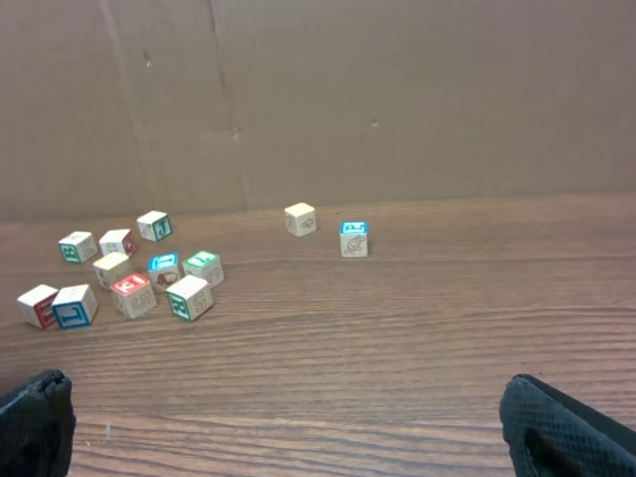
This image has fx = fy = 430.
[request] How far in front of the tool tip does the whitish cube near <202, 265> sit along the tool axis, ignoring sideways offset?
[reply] 32.5 cm.
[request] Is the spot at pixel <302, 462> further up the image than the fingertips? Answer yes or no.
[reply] No.
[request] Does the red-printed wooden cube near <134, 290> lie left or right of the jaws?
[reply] Left.
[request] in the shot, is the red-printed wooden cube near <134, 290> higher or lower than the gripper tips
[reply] Higher.
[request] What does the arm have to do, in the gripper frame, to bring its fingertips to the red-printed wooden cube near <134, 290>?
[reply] Left 16.3 cm, down 15.4 cm and forward 29.2 cm.
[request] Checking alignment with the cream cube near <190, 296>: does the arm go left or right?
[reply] Left.
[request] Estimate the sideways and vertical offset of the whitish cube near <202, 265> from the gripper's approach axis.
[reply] Left 10.2 cm and down 14.3 cm.
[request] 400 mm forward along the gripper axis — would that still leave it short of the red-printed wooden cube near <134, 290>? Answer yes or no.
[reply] No.
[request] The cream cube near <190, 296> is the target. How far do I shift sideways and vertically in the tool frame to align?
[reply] Left 10.3 cm and down 14.9 cm.
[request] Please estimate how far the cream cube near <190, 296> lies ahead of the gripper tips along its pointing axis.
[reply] 27.5 cm.
